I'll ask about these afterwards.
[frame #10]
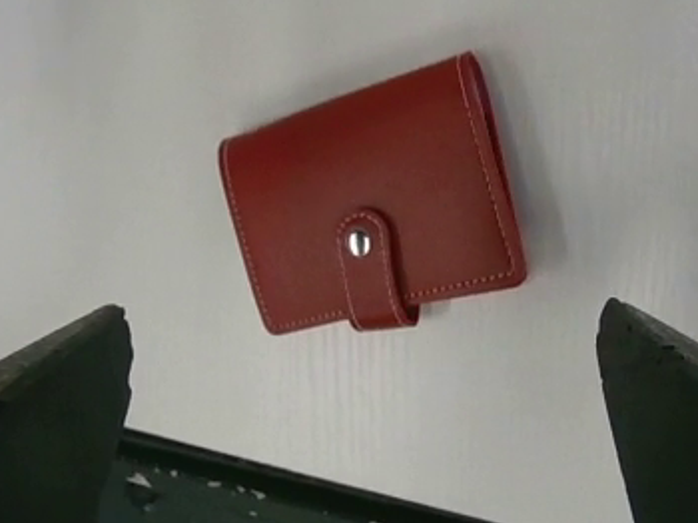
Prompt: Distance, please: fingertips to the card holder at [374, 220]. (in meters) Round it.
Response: 0.11

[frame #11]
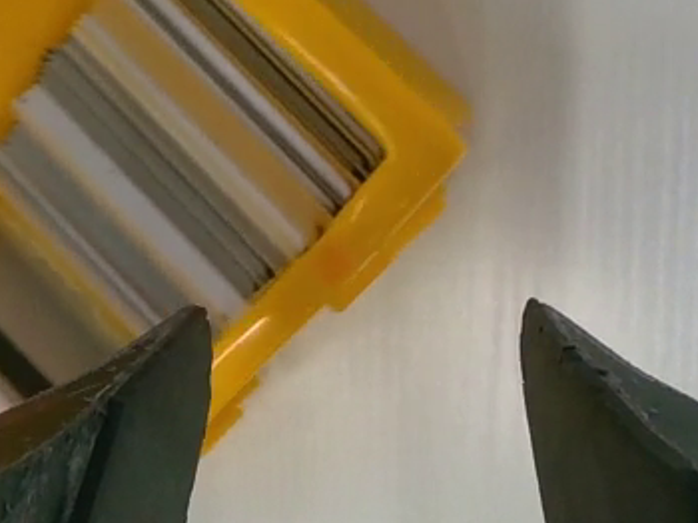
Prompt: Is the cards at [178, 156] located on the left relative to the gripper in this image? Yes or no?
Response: Yes.

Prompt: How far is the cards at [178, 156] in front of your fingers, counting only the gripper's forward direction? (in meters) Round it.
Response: 0.06

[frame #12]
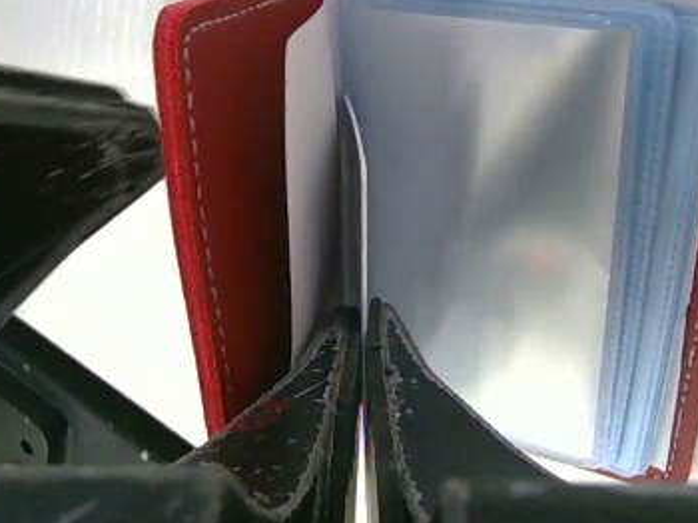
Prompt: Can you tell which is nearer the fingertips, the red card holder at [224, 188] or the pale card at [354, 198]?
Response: pale card

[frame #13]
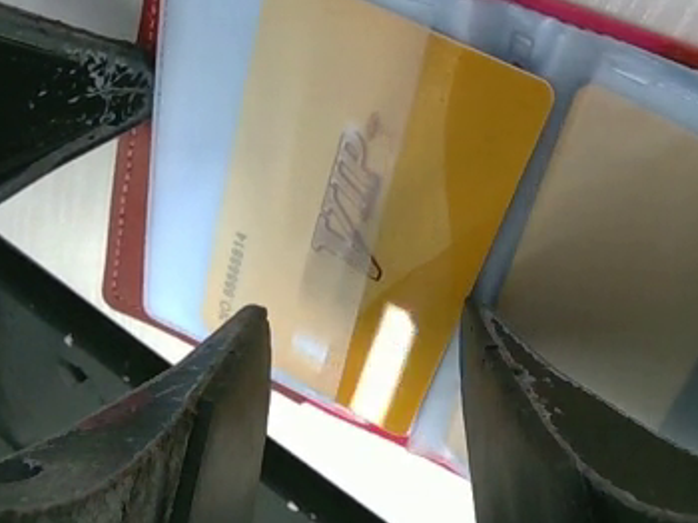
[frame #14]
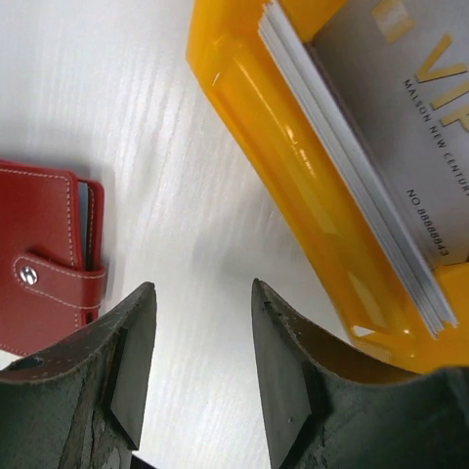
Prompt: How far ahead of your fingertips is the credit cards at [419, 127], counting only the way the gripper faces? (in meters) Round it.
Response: 0.03

